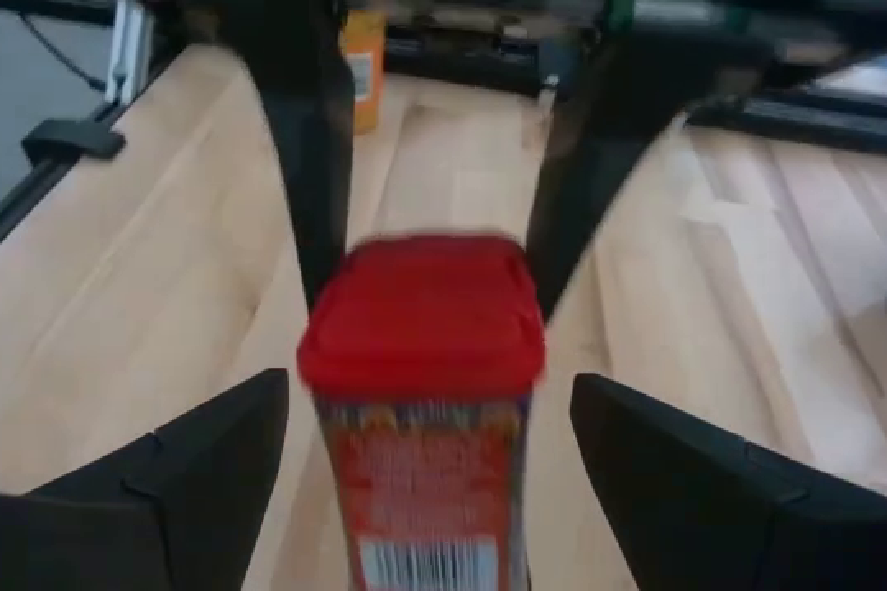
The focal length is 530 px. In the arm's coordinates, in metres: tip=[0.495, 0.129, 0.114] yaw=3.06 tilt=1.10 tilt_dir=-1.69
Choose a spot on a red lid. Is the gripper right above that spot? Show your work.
Red lid: at (422, 330)
Going straight down, the gripper lands at: (444, 388)
Offset right in the image: about -0.006 m
Offset up in the image: about 0.003 m
Image right, in the arm's axes = (cos(yaw), sin(yaw)) = (cos(3.06), sin(3.06)) = (-0.997, 0.082)
Image up, in the arm's axes = (-sin(yaw), cos(yaw)) = (-0.082, -0.997)
Move = offset right * image right + offset up * image up = -0.006 * (-0.997, 0.082) + 0.003 * (-0.082, -0.997) = (0.006, -0.003) m
Target = tip + move = (0.495, 0.129) + (0.006, -0.003) = (0.501, 0.126) m
Distance to move = sqrt(0.006^2 + (-0.003)^2) = 0.007 m
Lined up (within 0.02 m)? 0.007 < 0.02, so yes
